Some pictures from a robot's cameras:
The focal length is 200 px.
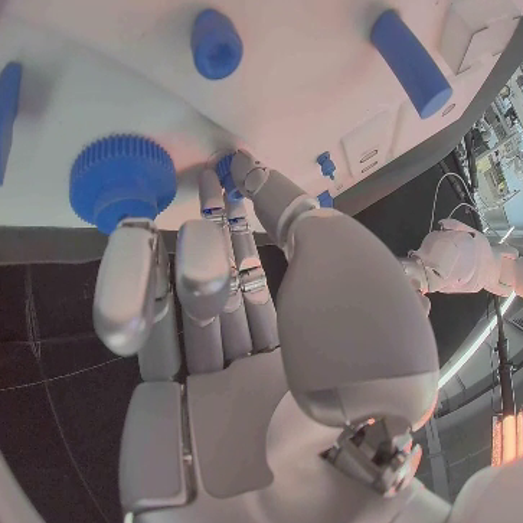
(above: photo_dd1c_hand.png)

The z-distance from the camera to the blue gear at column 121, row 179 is seventy-five millimetres.
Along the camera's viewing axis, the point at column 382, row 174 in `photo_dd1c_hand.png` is three hundred thirteen millimetres out.
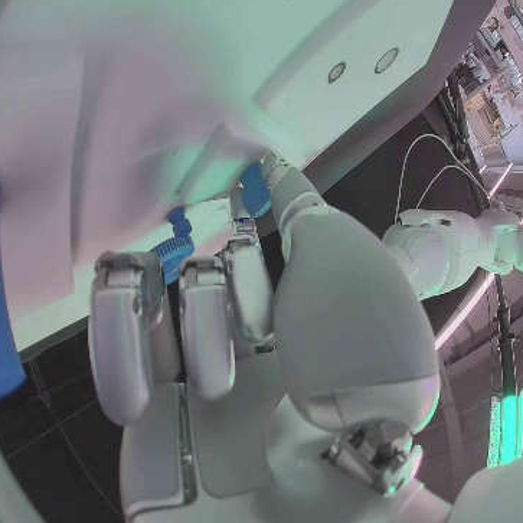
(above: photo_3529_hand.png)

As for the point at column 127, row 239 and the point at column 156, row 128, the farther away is the point at column 127, row 239.
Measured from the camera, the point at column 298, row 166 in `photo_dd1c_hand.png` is one hundred sixty-six millimetres away.
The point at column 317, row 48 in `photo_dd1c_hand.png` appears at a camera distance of fifty-six millimetres.
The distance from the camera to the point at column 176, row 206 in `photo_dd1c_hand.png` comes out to one hundred forty-seven millimetres.
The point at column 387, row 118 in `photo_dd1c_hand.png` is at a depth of one hundred thirty-five millimetres.
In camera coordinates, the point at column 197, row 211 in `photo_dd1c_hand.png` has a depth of one hundred sixty-seven millimetres.
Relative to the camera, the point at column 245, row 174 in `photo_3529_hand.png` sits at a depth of one hundred thirty-two millimetres.
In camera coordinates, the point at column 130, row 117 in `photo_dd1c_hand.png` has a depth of sixty-five millimetres.
